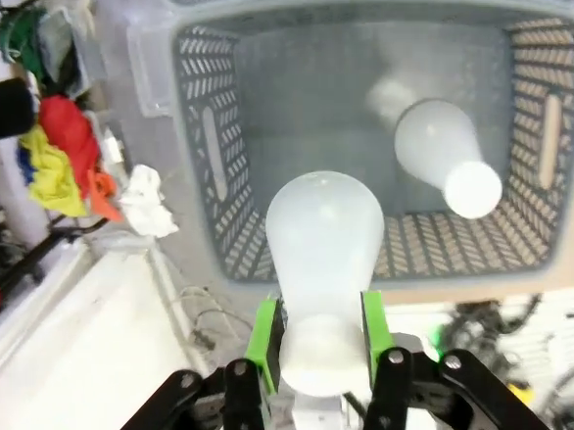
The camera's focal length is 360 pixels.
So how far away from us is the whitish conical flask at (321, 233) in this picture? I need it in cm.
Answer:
18.4
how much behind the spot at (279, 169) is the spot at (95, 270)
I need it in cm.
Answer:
112.9
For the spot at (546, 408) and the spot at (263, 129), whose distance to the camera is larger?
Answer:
spot at (546, 408)
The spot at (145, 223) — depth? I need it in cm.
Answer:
144.3
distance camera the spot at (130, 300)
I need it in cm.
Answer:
133.5
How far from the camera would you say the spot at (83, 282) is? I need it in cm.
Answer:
143.4
